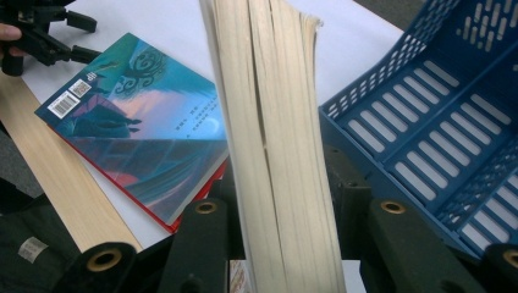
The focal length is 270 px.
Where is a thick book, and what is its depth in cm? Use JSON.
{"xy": [133, 112], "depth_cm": 33.4}
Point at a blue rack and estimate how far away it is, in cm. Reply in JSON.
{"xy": [419, 121], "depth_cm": 36.5}
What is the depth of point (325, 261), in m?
0.070
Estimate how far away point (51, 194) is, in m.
0.362
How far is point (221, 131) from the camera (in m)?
0.318
